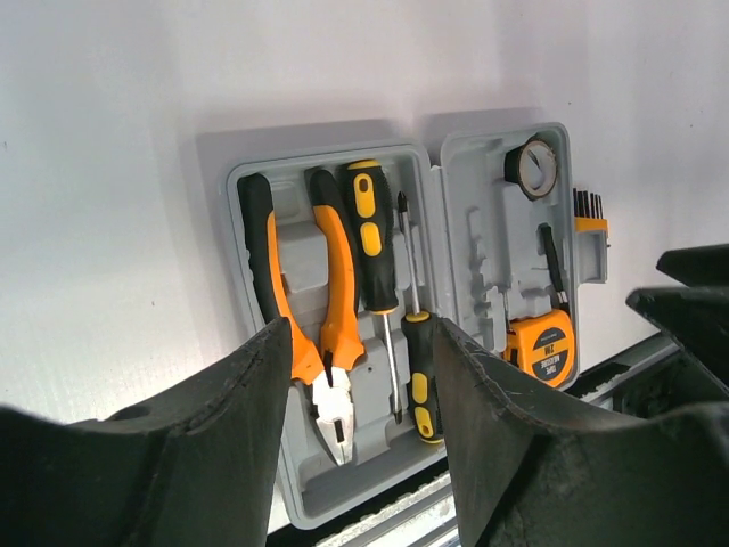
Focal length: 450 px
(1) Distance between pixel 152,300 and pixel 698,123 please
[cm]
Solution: 53.3
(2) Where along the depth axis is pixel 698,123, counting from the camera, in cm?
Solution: 45.2
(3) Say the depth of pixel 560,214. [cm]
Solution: 33.0
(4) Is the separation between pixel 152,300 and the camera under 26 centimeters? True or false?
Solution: true
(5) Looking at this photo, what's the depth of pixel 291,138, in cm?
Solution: 23.3
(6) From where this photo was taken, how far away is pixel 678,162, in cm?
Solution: 44.0
